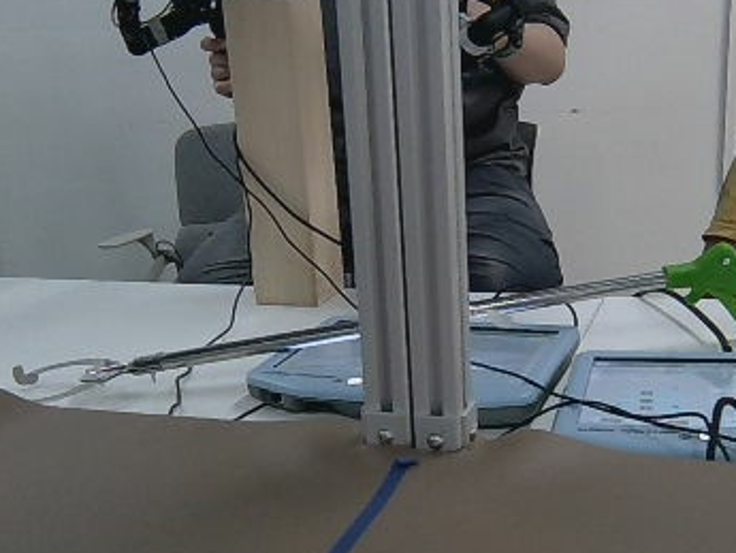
Prompt: Am I right that point (84, 321) is closer to the camera than point (508, 195), or not?
Response: Yep.

Prompt: Am I right that point (310, 455) is closer to the camera than point (133, 398), or not?
Response: Yep.

Prompt: Am I right that point (291, 43) is closer to the camera than point (724, 188), or not?
Response: Yep.

Prompt: what is distance of point (240, 370) to the camera
Round it. Spell it out.
Response: One hundred eight centimetres.

Prompt: Kindly provide the distance between point (508, 195) and point (133, 398). Round it. Spell it out.
Response: Seventy-six centimetres.

Prompt: In the actual world, point (310, 455) is how far from point (84, 321)? Round it. Spell it out.
Response: Seventy-nine centimetres.

